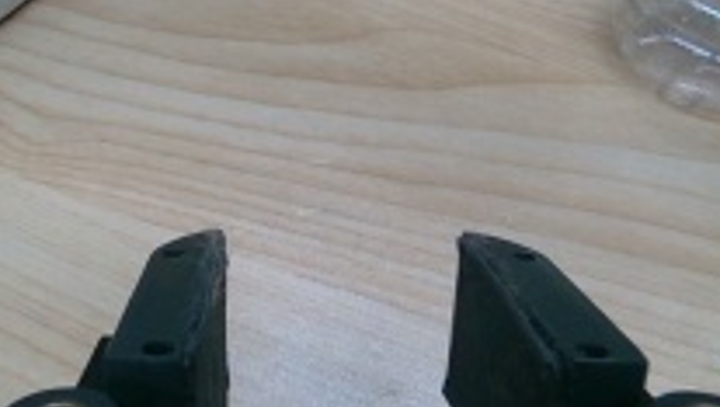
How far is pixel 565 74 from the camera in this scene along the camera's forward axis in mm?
198

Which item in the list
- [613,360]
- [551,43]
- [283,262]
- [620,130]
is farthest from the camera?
[551,43]

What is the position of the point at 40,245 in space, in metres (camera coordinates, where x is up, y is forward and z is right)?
(-0.009, 0.150, -0.066)

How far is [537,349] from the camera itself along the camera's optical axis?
0.08 m

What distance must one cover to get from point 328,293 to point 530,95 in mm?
78

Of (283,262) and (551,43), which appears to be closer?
(283,262)

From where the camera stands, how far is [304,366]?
137 mm

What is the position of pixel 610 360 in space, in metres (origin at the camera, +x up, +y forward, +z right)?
(-0.015, 0.071, 0.023)

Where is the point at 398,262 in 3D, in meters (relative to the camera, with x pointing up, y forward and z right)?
(-0.012, 0.155, 0.007)

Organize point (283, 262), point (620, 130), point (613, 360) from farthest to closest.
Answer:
1. point (620, 130)
2. point (283, 262)
3. point (613, 360)

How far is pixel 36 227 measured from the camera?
0.504ft

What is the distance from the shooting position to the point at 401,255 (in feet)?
0.51

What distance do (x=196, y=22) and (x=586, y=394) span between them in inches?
6.28

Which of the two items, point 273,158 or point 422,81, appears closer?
point 273,158

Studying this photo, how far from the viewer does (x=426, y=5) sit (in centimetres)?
21.4

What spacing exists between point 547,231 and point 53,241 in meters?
0.10

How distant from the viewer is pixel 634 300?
154mm

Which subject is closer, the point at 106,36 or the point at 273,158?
the point at 273,158

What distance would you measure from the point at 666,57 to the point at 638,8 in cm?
1.4

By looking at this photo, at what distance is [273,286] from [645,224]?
0.264 feet

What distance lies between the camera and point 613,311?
152 mm

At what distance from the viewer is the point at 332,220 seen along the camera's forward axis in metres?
0.16

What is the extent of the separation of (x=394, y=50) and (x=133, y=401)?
0.15 m
